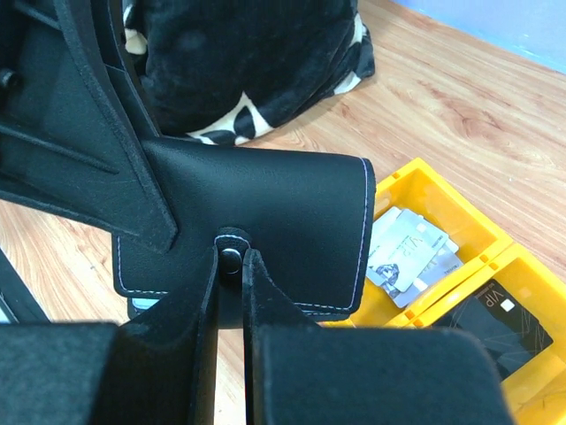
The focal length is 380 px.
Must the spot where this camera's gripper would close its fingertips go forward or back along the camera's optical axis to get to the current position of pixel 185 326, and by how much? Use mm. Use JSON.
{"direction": "back", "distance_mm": 73}

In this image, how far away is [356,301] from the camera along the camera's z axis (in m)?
0.155

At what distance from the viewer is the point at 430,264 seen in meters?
0.410

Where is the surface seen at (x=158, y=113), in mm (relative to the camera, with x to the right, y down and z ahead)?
(-163, -129, 484)

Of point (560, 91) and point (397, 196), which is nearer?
point (397, 196)

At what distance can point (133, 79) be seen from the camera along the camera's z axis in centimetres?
15.7

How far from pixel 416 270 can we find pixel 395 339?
0.395 m

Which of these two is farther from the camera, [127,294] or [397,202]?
[397,202]

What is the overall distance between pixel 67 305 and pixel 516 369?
0.467 m

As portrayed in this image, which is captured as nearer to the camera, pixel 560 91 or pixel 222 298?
pixel 222 298

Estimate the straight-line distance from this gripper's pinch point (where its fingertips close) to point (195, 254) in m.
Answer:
0.016

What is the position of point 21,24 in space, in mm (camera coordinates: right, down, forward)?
(-85, -61, 115)

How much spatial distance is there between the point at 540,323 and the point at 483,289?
2.15 inches

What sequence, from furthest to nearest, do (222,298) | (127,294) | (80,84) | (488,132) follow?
(488,132) > (127,294) > (80,84) > (222,298)

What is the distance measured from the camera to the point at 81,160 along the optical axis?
0.132 m

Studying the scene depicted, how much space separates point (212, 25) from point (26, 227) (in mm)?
353

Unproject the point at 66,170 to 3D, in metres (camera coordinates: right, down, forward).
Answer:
(-0.081, -0.016, 0.136)

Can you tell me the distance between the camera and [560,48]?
1.788 feet

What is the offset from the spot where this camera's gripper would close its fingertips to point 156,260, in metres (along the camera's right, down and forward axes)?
(-0.032, 0.001, 0.002)

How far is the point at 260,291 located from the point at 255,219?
51 mm

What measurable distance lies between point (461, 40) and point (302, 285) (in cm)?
59.5

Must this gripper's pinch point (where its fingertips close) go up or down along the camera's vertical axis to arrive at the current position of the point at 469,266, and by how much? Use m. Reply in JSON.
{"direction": "down", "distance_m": 0.029}

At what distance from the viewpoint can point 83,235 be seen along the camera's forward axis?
468mm

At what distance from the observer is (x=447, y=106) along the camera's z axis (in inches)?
21.25

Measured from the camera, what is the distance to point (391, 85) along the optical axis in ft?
1.847

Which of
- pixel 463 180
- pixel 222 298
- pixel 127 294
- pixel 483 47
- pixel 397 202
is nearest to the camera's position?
pixel 222 298

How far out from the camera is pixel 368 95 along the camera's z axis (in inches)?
21.91
